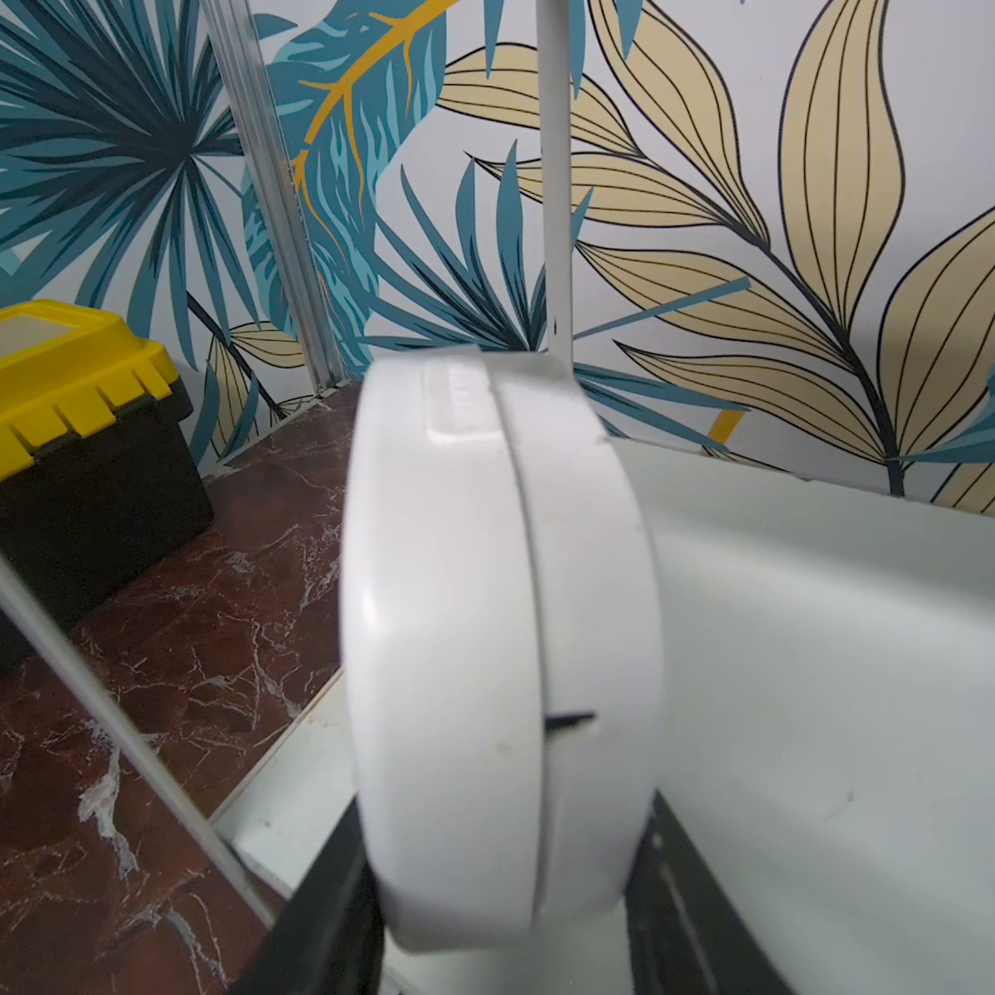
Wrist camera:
The yellow toolbox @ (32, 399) lies ahead of the gripper tips, along the gripper axis, by 11.4 inches.
Measured sideways from the fingers, the position of the yellow toolbox is 12.3 inches left.
